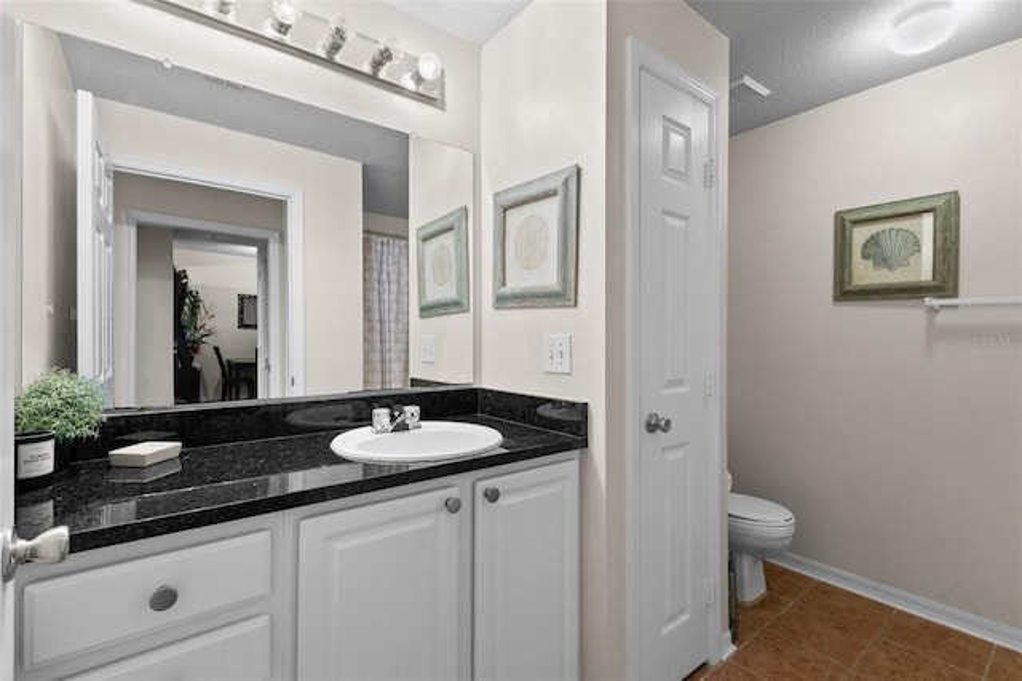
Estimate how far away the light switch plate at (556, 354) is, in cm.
159.7
